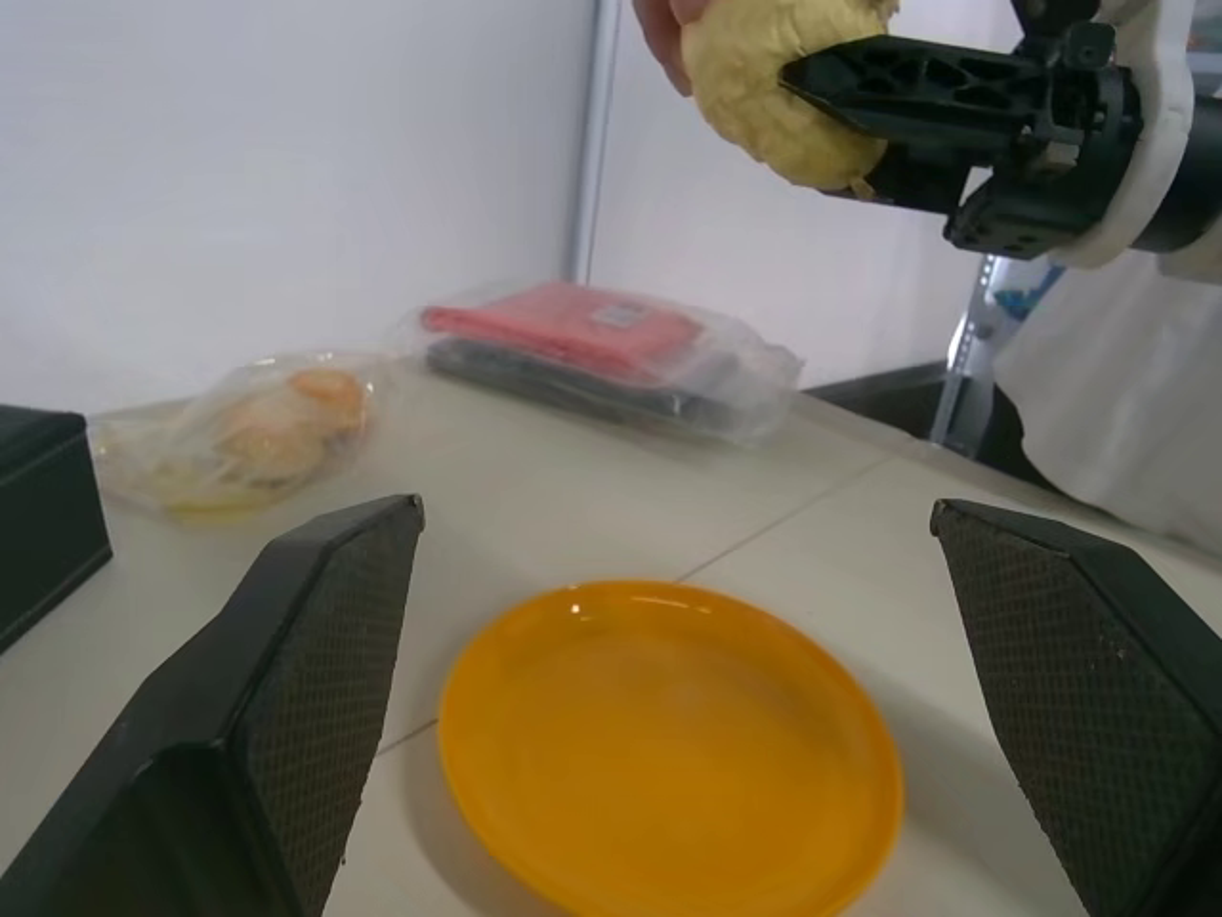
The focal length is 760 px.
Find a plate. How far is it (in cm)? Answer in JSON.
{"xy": [659, 753], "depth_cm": 33.3}
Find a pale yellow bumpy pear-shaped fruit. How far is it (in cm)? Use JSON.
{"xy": [736, 52], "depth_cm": 23.4}
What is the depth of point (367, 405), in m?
0.594
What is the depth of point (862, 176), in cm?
25.3
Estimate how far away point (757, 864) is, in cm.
28.3
